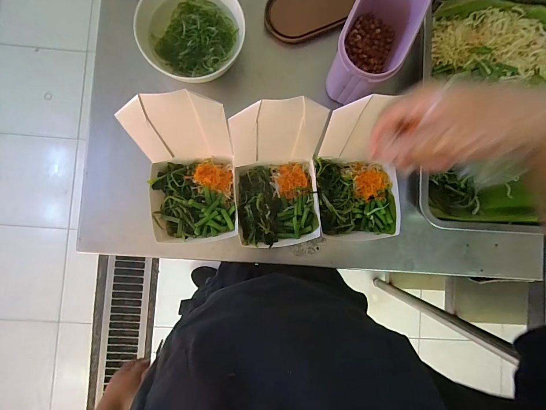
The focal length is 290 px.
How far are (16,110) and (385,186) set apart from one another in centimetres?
163.5

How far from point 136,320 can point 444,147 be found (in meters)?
1.454

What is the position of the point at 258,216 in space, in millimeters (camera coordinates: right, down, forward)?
(-22, 18, 450)

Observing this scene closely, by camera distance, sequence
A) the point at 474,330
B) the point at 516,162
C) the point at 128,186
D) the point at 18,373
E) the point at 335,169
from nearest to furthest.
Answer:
the point at 516,162 < the point at 335,169 < the point at 128,186 < the point at 474,330 < the point at 18,373

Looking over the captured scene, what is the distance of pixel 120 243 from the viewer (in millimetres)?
481

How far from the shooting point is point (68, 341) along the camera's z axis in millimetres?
1267

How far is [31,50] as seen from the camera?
128.7 centimetres

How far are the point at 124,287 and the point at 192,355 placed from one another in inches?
47.07

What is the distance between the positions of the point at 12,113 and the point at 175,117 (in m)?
1.460

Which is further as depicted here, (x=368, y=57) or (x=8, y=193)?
(x=8, y=193)

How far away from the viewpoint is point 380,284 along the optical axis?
48.41 inches

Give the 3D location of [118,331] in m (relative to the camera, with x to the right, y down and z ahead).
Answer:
(-0.689, 0.565, 1.306)

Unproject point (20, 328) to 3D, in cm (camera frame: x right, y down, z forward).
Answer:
(-108.2, 52.9, 125.4)

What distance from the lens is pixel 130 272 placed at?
4.262ft

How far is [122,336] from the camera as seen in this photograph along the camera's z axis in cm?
131.4

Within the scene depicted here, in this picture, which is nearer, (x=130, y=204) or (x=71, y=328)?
(x=130, y=204)

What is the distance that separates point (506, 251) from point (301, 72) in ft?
1.551

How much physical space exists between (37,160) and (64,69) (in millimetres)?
450

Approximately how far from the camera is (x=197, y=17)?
1.497 feet

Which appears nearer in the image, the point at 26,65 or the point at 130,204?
the point at 130,204

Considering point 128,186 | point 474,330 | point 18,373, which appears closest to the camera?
point 128,186

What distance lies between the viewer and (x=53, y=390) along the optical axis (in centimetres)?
123.9

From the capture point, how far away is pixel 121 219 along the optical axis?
490 mm
